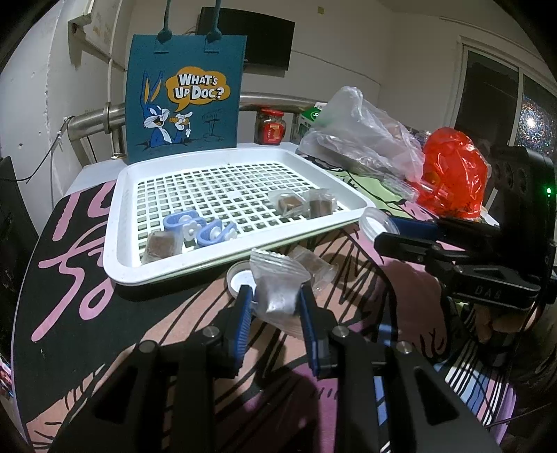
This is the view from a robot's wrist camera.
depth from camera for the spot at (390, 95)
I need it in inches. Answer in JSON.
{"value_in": 74.4}
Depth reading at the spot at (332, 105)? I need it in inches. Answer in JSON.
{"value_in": 17.0}
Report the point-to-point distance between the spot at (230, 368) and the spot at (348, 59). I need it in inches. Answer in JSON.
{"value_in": 99.2}
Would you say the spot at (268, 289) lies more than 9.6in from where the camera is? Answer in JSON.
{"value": false}
